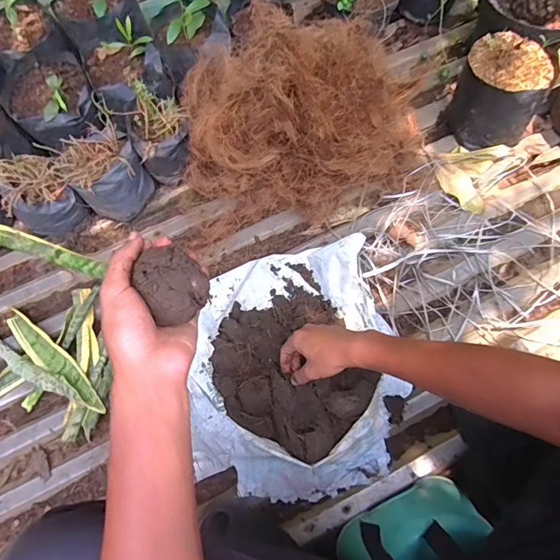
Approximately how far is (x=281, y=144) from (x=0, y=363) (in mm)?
632

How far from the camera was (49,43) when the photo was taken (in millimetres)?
788

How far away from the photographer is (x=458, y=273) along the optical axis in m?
0.762

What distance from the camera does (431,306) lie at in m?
0.757

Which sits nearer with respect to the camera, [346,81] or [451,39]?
[346,81]

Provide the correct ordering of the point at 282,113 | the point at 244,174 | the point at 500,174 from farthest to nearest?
the point at 500,174 → the point at 244,174 → the point at 282,113

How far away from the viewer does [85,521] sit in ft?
1.100

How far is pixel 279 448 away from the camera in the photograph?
0.631 meters

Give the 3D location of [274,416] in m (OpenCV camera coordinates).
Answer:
(-0.008, 0.203, 0.629)

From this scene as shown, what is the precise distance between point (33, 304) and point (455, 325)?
0.764m

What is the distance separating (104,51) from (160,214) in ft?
1.055

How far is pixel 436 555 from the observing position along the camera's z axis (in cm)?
46.9

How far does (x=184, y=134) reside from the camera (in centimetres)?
75.8

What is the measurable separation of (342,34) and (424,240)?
0.386 meters

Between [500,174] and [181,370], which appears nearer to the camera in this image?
[181,370]

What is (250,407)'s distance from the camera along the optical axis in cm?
63.4

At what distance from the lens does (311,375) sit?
559 millimetres

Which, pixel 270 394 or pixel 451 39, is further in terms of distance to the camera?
pixel 451 39

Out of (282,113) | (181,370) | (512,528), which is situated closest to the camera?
(181,370)

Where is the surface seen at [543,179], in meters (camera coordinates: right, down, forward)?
(0.512, -0.196, 0.817)

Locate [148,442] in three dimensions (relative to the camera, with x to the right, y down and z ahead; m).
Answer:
(-0.091, 0.113, 0.295)

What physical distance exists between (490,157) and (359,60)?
322 millimetres

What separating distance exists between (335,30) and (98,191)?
49.0 centimetres
